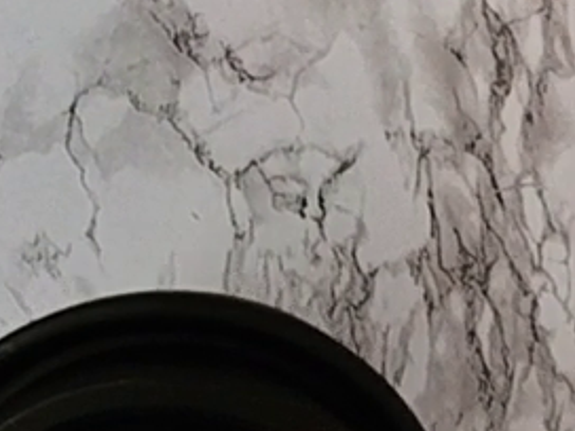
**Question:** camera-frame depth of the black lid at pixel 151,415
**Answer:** 8.9 centimetres

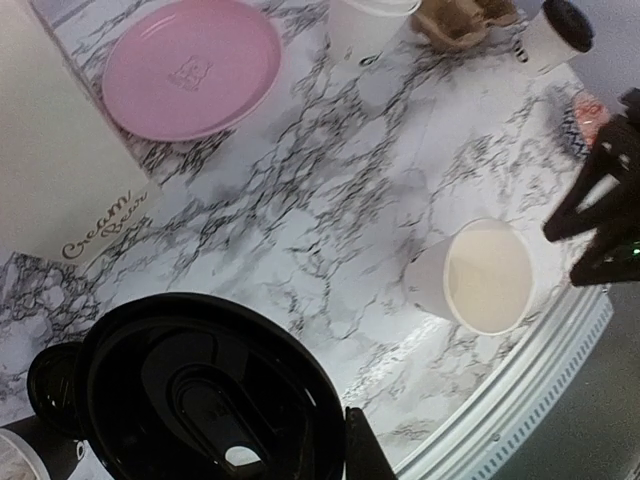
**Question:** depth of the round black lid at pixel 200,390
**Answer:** 9.2 centimetres

